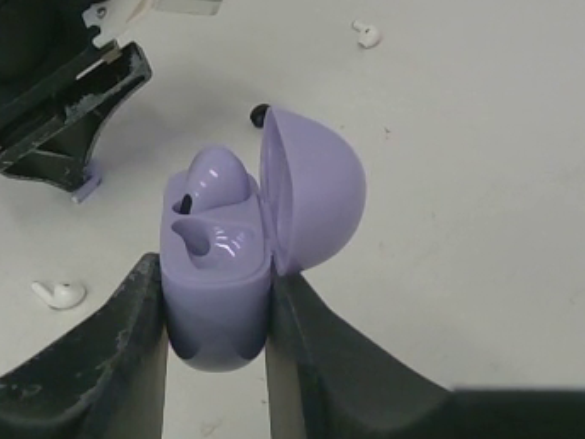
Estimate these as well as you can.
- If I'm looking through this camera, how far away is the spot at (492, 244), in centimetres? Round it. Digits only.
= 36
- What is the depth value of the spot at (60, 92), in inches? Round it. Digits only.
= 13
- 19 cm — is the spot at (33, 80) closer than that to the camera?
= no
